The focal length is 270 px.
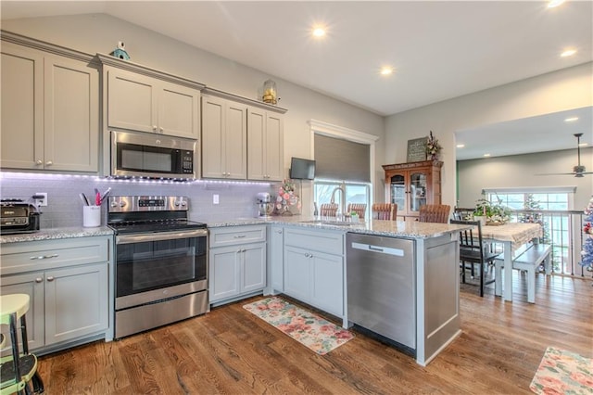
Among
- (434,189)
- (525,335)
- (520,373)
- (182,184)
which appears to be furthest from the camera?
(434,189)

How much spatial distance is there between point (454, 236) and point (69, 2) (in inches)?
151

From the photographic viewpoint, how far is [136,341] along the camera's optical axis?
7.39 ft

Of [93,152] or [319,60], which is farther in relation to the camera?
[319,60]

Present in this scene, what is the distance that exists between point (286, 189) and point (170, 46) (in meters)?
2.22

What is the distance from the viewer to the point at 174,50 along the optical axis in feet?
10.3

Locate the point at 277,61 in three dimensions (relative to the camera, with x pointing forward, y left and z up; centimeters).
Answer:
(361, 25, 181)

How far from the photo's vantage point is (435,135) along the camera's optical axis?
5105mm

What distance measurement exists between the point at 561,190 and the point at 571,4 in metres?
6.99

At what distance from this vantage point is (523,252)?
3.79 metres

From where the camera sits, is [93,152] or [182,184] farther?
[182,184]

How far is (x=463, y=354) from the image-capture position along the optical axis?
204 cm

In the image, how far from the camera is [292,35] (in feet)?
9.87

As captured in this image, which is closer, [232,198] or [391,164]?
[232,198]

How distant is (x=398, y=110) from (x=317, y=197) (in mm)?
2627

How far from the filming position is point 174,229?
252 centimetres

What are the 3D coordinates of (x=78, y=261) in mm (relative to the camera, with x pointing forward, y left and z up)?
(2094, 1686, -490)

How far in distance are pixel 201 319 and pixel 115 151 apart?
1.77 meters

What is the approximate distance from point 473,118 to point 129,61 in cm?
501

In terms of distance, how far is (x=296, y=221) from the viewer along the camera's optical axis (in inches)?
122

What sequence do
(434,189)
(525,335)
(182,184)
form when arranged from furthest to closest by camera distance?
(434,189)
(182,184)
(525,335)

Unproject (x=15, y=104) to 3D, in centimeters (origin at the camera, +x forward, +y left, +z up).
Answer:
(208, 216, 72)

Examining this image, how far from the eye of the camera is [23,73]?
2.11m
